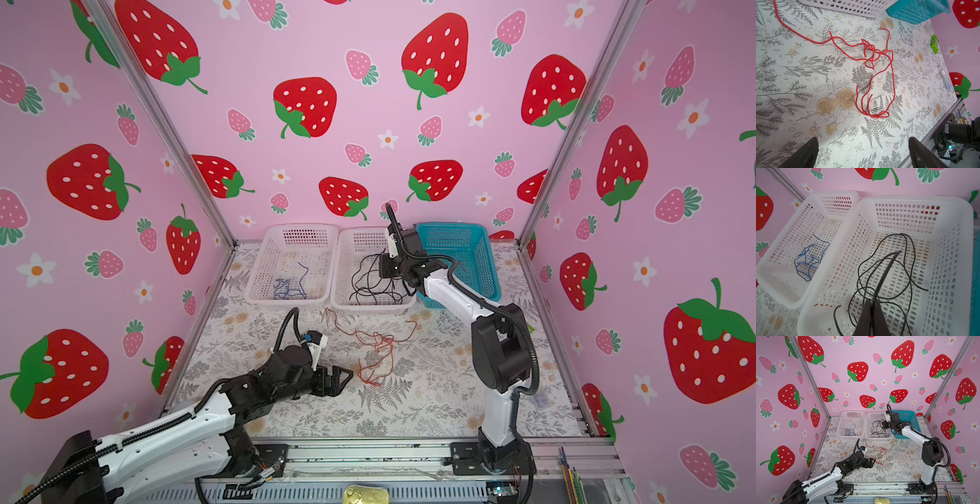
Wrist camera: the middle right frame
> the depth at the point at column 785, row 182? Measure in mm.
About 489 mm
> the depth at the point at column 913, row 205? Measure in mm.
About 236 mm
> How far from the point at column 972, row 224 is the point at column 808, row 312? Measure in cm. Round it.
About 35 cm
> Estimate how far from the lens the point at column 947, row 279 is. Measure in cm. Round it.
About 17 cm
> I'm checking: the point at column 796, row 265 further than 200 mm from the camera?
Yep
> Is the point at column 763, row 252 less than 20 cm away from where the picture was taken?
Nope
